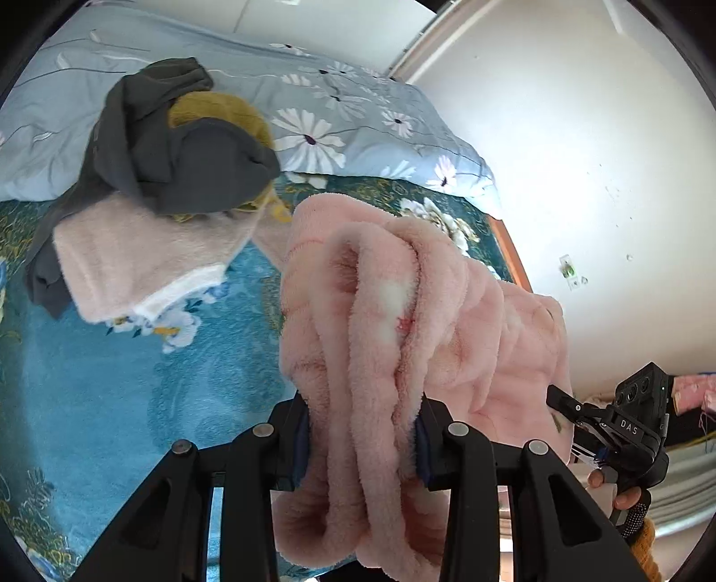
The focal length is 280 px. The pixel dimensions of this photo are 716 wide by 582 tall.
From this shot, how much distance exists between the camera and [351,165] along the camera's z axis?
0.651m

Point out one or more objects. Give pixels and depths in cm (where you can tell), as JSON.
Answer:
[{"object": "fluffy pink garment", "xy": [403, 314], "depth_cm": 9.8}, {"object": "dark grey garment", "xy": [179, 152], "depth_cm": 30.1}, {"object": "teal floral blanket", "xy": [112, 381]}, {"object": "light blue daisy quilt", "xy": [358, 117], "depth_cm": 68.4}]

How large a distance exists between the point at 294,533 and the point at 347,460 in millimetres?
47

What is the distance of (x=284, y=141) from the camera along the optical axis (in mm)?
557

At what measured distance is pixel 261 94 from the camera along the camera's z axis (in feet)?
1.832

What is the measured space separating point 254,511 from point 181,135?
46.7 centimetres

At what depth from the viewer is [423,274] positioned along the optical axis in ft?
0.327

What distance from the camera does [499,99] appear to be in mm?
1790

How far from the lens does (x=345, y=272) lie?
0.106 metres

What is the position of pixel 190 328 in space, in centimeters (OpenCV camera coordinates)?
(-28.5, 3.7, 40.9)

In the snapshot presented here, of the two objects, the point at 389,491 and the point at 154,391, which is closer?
the point at 389,491

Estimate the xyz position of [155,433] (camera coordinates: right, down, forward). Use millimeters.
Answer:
(-325, 204, 321)

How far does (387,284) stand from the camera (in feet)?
0.313

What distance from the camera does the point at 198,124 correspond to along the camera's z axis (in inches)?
11.97

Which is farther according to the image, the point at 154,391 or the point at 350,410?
the point at 154,391

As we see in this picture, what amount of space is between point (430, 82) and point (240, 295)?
3517 millimetres

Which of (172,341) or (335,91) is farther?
(335,91)

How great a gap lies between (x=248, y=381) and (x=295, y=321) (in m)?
0.378
